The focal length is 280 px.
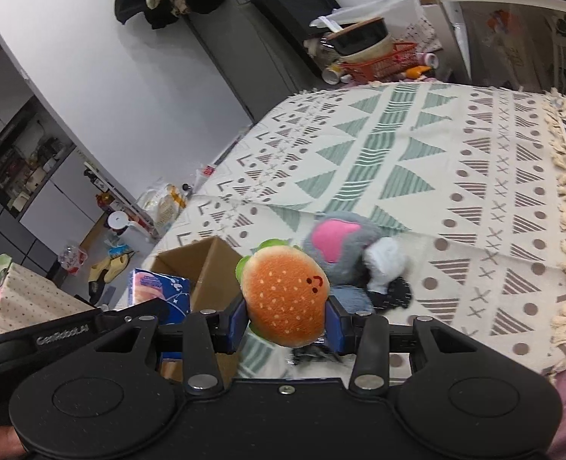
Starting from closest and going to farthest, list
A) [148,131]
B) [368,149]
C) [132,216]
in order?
[368,149], [148,131], [132,216]

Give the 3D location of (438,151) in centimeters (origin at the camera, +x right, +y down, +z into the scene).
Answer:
(23.9, -12.1, 38.0)

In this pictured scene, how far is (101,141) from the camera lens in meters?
1.19

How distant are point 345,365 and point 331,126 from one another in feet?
1.57

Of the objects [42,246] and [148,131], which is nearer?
[148,131]

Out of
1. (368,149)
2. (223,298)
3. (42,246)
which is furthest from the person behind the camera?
(42,246)

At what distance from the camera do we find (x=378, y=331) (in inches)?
3.22

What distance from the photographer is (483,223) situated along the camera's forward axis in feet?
0.93

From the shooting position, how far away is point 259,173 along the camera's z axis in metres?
0.61

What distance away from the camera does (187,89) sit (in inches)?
57.18

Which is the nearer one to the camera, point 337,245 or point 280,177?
point 337,245

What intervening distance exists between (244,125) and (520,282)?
182.4 centimetres

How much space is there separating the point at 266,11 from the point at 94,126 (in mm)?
1018

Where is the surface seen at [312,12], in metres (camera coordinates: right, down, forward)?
(0.094, -0.713, 0.725)

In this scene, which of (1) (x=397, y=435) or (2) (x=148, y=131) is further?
(2) (x=148, y=131)

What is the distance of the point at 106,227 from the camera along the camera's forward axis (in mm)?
2204

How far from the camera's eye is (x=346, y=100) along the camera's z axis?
0.62 m

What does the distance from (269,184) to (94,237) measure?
237.6cm

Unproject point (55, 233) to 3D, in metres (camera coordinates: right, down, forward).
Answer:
(-2.057, 0.024, 1.953)

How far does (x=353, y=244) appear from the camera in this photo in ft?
0.93

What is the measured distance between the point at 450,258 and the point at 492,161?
7.26 inches

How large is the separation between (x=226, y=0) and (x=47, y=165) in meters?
2.03

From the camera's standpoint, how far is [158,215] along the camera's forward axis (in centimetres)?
132.9
